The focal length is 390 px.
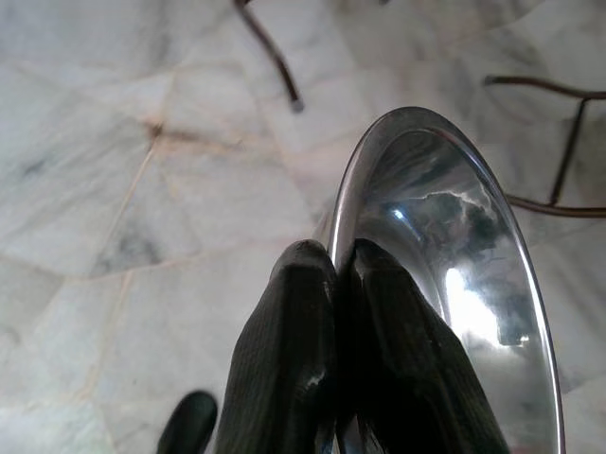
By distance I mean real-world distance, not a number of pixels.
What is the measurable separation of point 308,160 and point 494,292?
2.220ft

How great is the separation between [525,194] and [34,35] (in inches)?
47.72

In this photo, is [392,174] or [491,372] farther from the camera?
[491,372]

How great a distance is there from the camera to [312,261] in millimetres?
77

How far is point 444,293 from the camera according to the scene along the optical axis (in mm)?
212

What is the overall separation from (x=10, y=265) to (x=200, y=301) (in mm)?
313

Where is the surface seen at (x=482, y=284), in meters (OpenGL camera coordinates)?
(0.097, -0.032, -0.214)

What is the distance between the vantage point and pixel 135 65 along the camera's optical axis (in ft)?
2.718

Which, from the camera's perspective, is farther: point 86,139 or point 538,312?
point 86,139

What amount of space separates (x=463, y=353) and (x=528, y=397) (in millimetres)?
173

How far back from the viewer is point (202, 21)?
89.3cm

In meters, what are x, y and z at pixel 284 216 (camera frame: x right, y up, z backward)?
(-0.048, 0.022, -0.799)

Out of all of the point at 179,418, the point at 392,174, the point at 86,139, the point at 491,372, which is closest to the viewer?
the point at 392,174

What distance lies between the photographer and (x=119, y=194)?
717 mm

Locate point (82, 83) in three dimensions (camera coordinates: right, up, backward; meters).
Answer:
(-0.469, 0.298, -0.796)

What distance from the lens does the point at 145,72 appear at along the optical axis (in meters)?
0.826

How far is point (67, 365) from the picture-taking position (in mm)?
613

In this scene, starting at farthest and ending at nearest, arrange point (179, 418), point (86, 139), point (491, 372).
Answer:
point (86, 139), point (179, 418), point (491, 372)

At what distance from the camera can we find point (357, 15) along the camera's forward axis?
1.027 m

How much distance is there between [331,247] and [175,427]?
0.656 m

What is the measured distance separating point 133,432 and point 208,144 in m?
0.541

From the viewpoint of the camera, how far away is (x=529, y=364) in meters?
0.205
